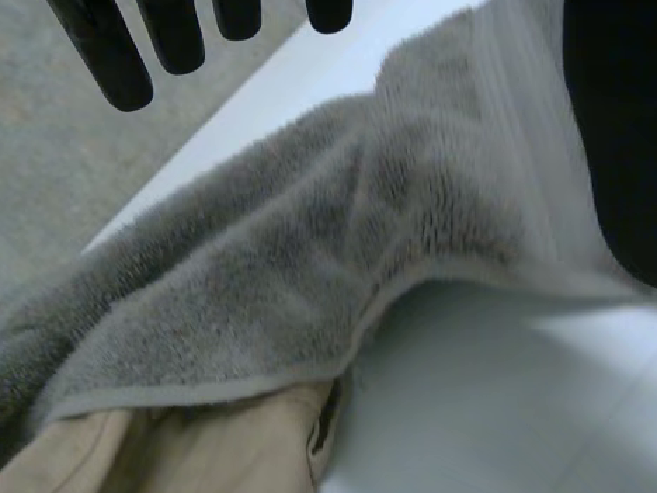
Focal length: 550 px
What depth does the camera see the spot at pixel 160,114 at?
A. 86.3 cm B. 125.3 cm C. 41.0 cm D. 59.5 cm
D. 59.5 cm

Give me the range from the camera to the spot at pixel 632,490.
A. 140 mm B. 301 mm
A. 140 mm

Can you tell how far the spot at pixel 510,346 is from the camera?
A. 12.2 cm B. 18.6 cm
B. 18.6 cm

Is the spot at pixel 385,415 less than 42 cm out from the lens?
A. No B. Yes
B. Yes

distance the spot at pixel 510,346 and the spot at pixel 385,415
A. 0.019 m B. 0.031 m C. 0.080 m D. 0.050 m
D. 0.050 m

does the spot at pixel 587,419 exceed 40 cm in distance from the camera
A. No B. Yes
A. No

